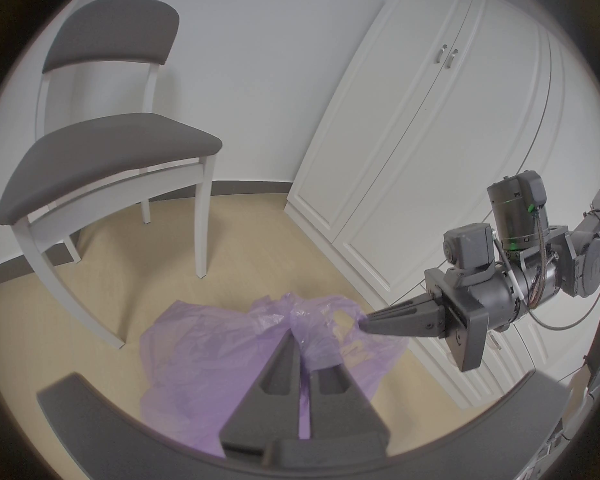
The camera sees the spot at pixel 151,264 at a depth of 45.1 cm.
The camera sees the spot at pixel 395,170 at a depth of 54.6 cm.
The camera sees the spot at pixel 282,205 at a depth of 109.5 cm.
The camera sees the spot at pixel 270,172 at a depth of 103.2 cm.
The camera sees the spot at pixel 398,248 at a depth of 59.9 cm.
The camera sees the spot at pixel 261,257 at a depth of 69.8 cm.
